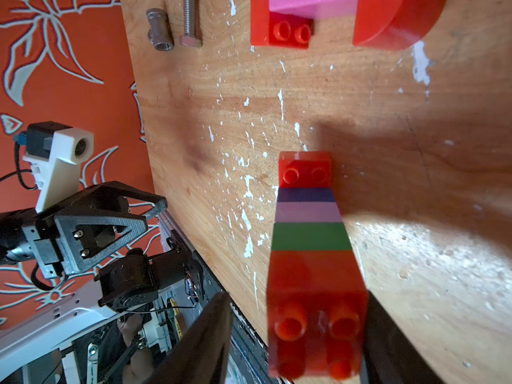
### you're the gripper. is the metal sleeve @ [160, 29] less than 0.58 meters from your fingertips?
Yes.

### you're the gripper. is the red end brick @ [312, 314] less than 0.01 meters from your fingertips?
No.

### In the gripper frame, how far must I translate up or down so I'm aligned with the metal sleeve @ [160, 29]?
Up 0.095 meters.

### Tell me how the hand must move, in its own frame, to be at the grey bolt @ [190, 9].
Left 0.113 meters; up 0.111 meters; forward 0.244 meters.

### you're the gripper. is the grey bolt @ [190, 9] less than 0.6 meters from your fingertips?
Yes.

